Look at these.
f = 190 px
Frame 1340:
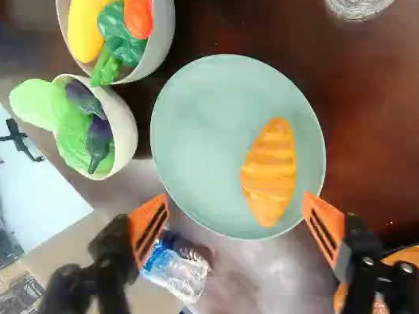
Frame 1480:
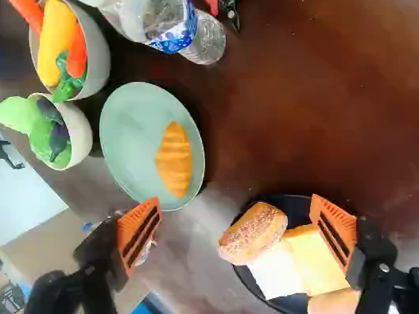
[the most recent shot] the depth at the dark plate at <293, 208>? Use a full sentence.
The z-distance from the camera to the dark plate at <293, 208> is 28.9 cm.

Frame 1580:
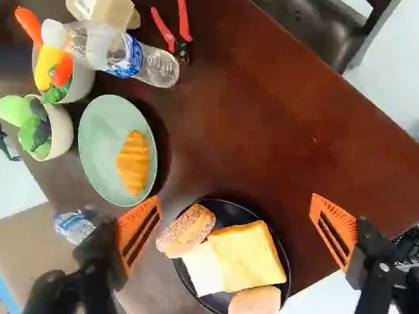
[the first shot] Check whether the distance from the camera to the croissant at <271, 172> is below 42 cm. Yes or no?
Yes

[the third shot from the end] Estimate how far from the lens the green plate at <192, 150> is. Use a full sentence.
In camera coordinates, the green plate at <192, 150> has a depth of 29.6 cm.

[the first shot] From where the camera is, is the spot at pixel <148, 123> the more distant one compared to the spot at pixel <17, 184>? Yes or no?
No

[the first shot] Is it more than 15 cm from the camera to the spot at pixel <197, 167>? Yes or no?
Yes

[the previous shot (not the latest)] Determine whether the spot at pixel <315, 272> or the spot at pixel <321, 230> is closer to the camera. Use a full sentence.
Comparing how far the spot at pixel <315, 272> and the spot at pixel <321, 230> are from the camera, the nearer is the spot at pixel <321, 230>.

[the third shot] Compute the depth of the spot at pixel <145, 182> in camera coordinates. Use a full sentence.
The distance between the lens and the spot at pixel <145, 182> is 44.2 cm.

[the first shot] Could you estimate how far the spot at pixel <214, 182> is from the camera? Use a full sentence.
The image puts the spot at pixel <214, 182> at a depth of 29.1 cm.

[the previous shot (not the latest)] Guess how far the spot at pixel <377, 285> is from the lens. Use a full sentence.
The range from the camera to the spot at pixel <377, 285> is 8.2 cm.

